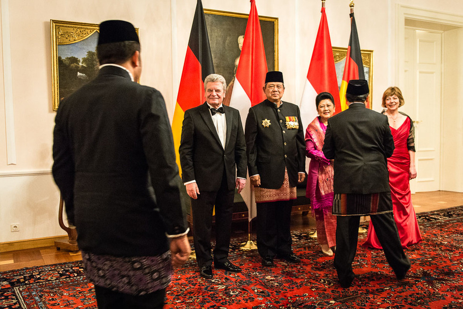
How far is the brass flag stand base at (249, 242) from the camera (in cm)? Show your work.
Edges: (248, 221), (254, 249)
Physical size ≈ 29.5 cm
Size in the image = sqrt((254 - 248)^2 + (249 - 221)^2) = 29 px
Focal length ≈ 380 px
Depth = focal length * physical size / size in the image = 380 * 29.5 / 29 = 386.6 cm
